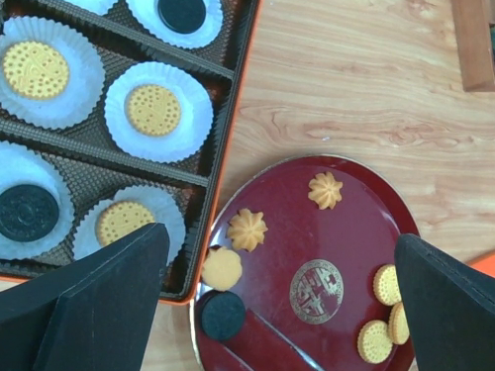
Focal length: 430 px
Which way should the orange box at (96, 163) be pushed to move it toward the middle of the photo, right or left? right
Is the round black cookie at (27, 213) less or more of a hazard to an arm working on the left side of the view than to one on the right? more
Is the round black cookie closer to the left or right edge of the photo? left
